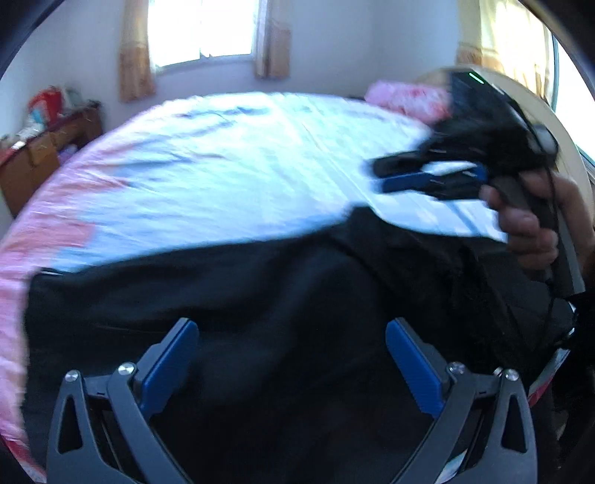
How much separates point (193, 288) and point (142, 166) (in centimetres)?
30.5

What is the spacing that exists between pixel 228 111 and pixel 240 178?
0.497m

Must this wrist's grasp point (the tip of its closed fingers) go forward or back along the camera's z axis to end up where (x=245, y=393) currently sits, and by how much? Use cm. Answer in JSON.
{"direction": "back", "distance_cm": 2.2}

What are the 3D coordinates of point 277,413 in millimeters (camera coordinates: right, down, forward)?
(-7, 87, 103)

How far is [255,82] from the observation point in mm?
1657

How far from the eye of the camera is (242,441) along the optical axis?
0.090 meters

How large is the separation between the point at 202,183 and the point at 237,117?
383 millimetres

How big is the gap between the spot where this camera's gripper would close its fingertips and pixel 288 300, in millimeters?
20

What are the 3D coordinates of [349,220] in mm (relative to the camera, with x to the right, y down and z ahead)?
(53, -31, 202)

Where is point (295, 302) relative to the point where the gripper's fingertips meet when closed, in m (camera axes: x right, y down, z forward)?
(0.003, -0.004, 0.018)

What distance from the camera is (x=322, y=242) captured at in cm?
18.7

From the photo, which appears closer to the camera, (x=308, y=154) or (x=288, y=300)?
(x=288, y=300)

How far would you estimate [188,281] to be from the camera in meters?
0.148

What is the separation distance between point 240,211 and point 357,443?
228 millimetres

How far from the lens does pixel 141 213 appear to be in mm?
225

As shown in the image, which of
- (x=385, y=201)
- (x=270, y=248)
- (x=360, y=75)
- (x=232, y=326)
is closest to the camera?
(x=232, y=326)

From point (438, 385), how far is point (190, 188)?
1.011ft

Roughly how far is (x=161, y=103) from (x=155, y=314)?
92.01 inches

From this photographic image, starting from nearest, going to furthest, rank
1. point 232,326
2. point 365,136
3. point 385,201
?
point 232,326 < point 385,201 < point 365,136

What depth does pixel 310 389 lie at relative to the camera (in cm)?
11.5

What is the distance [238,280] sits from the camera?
0.155 metres

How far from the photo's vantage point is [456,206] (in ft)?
0.917

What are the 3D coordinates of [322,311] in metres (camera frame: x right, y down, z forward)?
(0.021, 0.037, 0.147)

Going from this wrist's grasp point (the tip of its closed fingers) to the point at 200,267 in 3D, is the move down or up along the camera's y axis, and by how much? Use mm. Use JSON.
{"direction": "up", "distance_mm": 25}

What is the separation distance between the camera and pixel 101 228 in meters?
0.201

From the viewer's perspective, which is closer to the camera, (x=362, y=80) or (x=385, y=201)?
(x=385, y=201)

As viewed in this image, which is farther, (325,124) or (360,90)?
(360,90)
